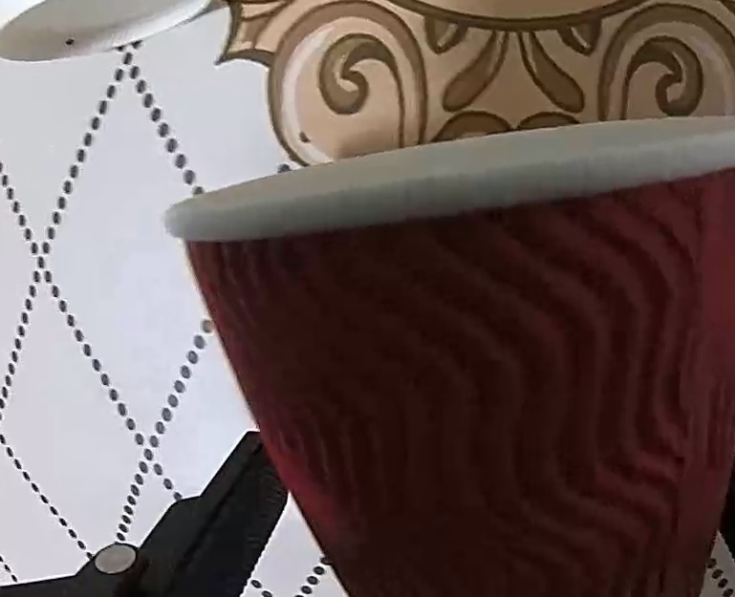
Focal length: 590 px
Input: Distance from the spot at column 719, row 92 to the spot at column 162, row 155?
A) 24.9 in
B) 11.6 in
C) 5.4 in
Output: C)
Input: Is the spot at column 262, row 483 out past 2 in from the camera?
A) Yes
B) No
Output: A)
Input: What's the camera's distance to the spot at column 87, row 315?
A) 10.5 in
B) 6.1 in
Output: B)
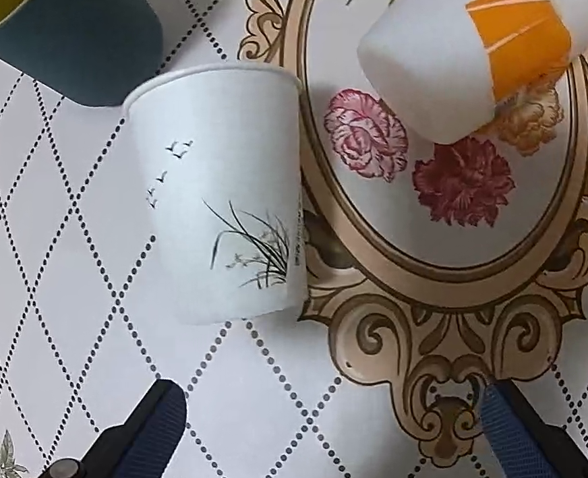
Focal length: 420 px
Input: Distance from the spot at column 46, row 346 to the spot at column 276, row 382?
A) 5.6 in
B) 11.9 in
Output: A)
Input: Is the spot at column 46, row 346 out past 4 in from the camera?
A) No
B) Yes
Output: B)
Input: What's the camera's distance to the spot at column 468, row 334?
A) 6.9 in
B) 3.8 in
Output: A)
